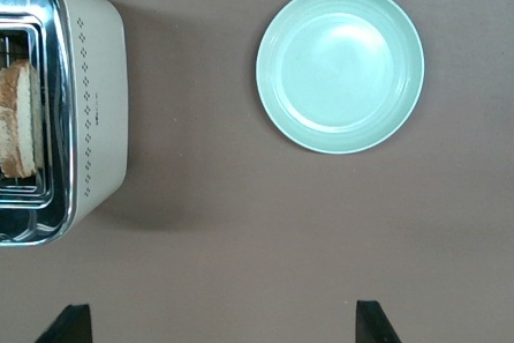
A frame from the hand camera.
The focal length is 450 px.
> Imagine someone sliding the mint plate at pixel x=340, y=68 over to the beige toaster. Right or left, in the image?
Left
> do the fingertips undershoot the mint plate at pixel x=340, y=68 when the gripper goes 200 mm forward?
Yes
